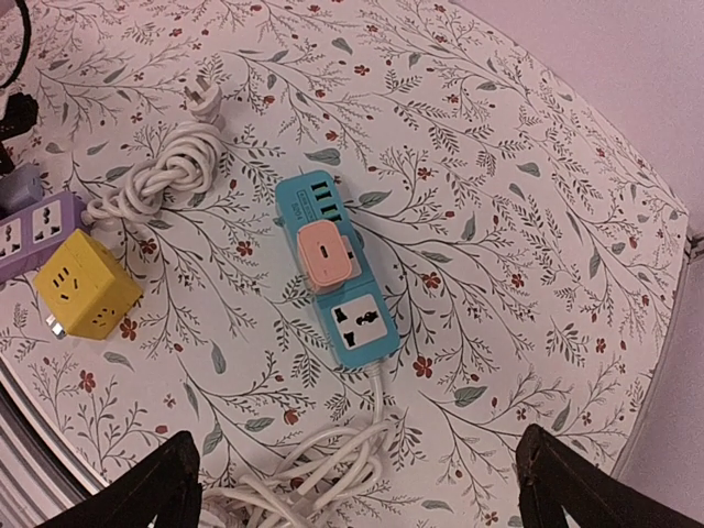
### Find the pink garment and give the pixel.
The camera can't see the pink garment from here.

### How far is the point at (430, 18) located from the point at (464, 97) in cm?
14.8 cm.

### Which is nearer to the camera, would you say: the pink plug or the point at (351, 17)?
The pink plug.

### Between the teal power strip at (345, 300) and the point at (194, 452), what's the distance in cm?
19.3 cm.

